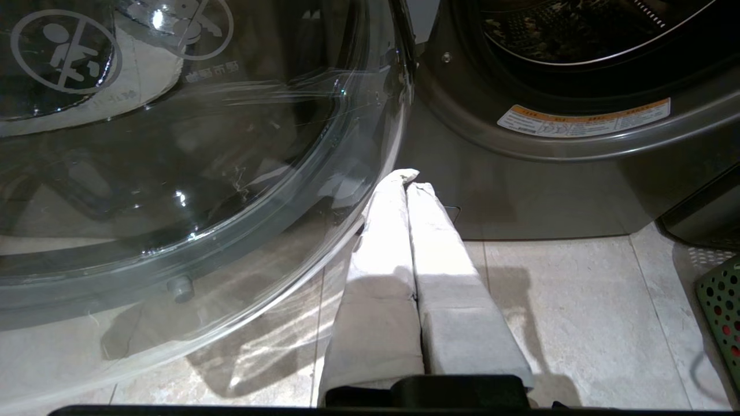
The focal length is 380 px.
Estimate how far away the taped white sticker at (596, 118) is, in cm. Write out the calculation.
Actual size: about 24.5 cm
Opposite edges: (497, 123), (667, 115)
Size in the image = sqrt((667 - 497)^2 + (123 - 115)^2) = 170 px
Depth = focal length * actual size / size in the image = 380 * 24.5 / 170 = 54.8 cm
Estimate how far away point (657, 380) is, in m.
0.674
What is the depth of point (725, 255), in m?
0.803
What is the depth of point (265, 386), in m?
0.649
